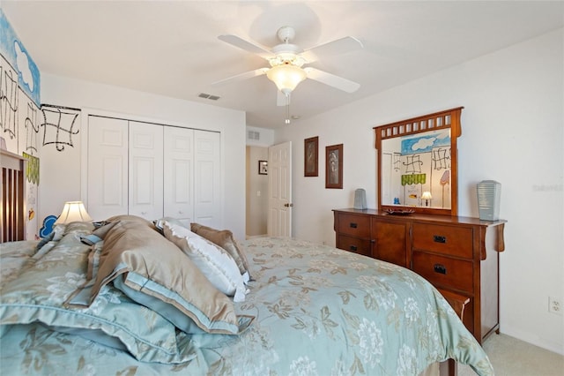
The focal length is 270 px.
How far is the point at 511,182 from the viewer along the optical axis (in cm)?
229

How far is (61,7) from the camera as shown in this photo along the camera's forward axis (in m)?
1.80

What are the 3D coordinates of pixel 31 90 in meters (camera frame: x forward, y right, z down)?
(2.50, -2.36, -0.92)

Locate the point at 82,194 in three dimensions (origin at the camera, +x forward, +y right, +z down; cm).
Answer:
(305, -229, 8)

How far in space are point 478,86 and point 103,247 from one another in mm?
3156

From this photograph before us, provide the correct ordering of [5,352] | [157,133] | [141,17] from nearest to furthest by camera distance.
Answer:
[5,352]
[141,17]
[157,133]

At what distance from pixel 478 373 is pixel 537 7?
2310 mm

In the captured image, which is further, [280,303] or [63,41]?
[63,41]

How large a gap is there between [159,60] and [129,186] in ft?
5.31

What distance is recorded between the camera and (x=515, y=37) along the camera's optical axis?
2.15 metres

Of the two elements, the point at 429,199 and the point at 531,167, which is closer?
the point at 531,167

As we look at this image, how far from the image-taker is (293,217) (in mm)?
4754

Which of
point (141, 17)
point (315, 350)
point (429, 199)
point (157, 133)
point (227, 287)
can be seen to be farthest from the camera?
point (157, 133)

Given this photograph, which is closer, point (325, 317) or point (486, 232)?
point (325, 317)

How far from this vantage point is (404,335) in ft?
4.02

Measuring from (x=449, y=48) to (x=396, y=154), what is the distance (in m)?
1.18

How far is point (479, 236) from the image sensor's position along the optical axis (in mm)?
2043

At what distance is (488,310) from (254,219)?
4.89 metres

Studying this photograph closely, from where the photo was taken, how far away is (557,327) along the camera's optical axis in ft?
6.72

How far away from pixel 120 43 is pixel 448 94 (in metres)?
3.09

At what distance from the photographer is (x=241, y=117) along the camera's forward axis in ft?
13.6

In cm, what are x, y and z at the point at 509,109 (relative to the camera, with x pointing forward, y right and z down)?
(231, 198, -68)

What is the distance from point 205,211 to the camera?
3.85 m
